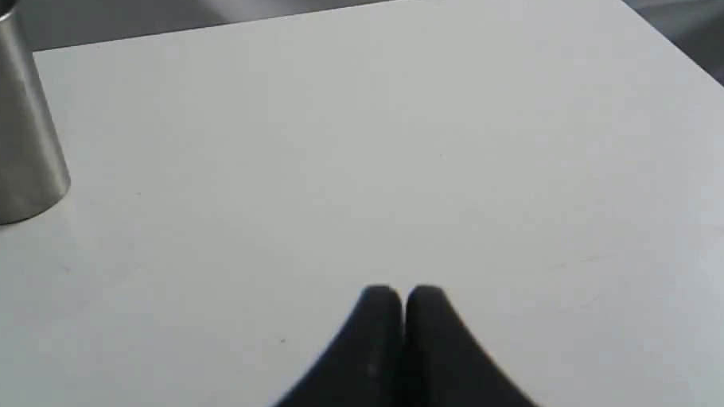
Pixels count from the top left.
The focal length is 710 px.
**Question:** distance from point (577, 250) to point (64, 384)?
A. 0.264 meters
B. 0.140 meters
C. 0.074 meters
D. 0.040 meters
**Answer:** A

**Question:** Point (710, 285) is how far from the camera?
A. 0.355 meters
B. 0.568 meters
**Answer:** A

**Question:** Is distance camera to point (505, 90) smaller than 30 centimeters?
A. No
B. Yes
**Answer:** A

